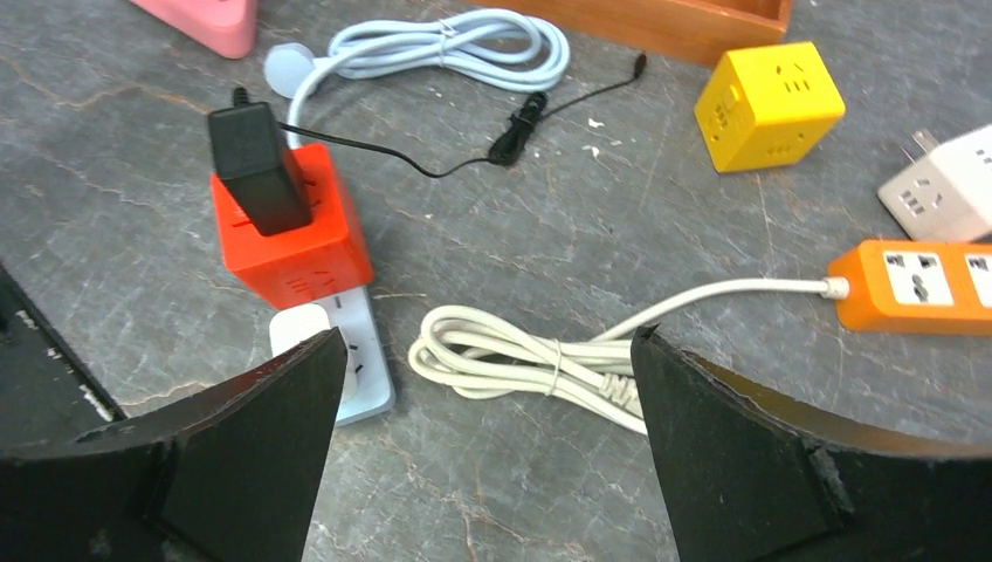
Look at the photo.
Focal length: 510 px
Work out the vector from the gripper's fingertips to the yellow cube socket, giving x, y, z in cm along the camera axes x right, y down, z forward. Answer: (17.1, -12.5, 15.7)
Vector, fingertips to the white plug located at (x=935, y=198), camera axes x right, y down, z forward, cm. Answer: (27.6, -6.9, 16.2)
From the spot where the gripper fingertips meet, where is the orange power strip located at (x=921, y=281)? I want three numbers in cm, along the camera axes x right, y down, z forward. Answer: (25.4, -1.7, 14.6)
